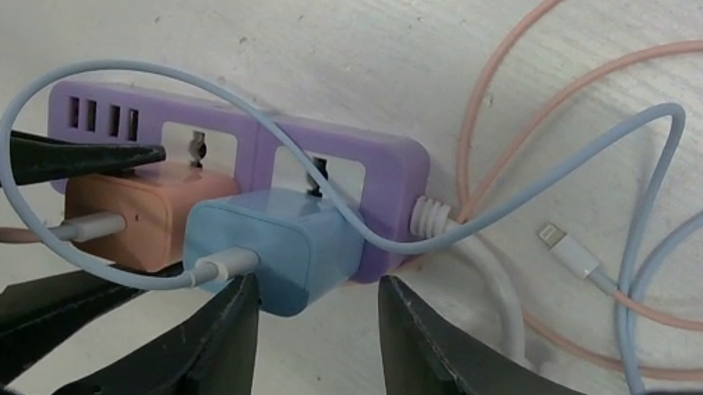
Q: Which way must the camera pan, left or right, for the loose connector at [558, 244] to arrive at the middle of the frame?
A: right
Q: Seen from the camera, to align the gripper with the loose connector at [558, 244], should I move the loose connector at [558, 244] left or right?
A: left
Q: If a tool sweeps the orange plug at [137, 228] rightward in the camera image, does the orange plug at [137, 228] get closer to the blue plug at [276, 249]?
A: yes
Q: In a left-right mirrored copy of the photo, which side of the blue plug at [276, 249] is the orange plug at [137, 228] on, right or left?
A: right
